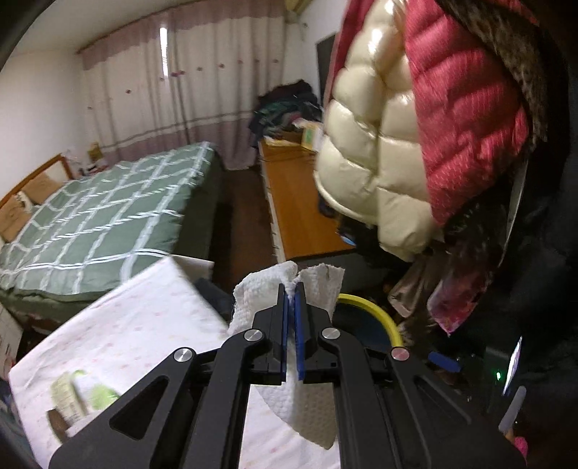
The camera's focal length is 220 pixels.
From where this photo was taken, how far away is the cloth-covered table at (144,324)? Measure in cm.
About 32.2 cm
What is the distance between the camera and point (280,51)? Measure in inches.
About 82.5 in
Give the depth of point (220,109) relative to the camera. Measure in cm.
About 238.0 cm
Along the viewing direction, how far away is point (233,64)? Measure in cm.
About 205.6 cm
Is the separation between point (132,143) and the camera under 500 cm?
Yes
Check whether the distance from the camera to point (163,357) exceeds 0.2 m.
Yes
